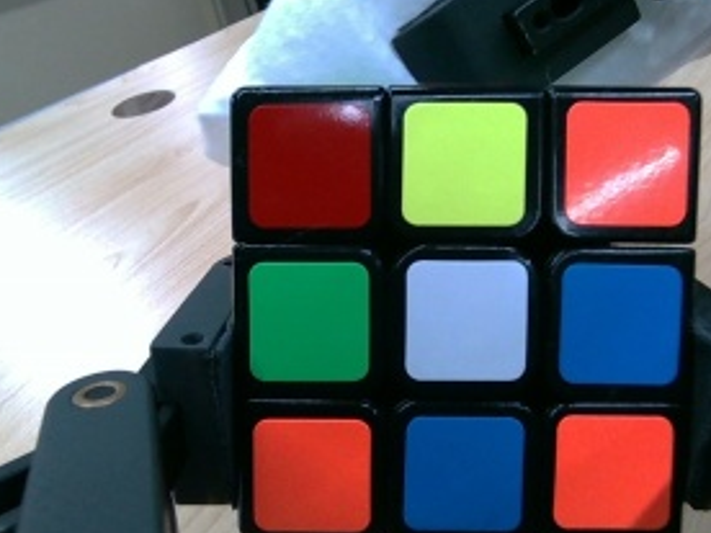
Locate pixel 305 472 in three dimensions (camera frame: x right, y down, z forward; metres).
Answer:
(-0.007, 0.028, 0.075)

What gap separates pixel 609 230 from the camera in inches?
2.80

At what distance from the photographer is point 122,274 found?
26.5cm

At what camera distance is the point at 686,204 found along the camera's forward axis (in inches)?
2.78

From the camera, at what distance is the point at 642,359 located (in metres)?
0.071

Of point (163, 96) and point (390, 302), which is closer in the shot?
point (390, 302)

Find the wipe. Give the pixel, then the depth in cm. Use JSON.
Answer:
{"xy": [351, 34], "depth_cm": 11.0}

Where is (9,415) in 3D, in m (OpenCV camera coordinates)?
(-0.126, 0.054, 0.206)

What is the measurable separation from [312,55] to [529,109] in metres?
0.058

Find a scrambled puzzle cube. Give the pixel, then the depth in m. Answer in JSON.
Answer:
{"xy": [464, 317], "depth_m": 0.072}

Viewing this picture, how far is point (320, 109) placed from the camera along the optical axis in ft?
0.238

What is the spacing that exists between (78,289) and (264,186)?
0.221 meters

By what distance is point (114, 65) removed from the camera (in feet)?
5.405

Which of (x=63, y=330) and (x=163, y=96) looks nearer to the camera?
(x=63, y=330)

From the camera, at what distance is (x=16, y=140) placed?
423mm

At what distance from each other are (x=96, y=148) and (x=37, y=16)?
53.77 inches

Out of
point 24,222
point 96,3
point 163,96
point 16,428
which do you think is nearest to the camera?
point 16,428

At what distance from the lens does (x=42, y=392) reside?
0.212 meters
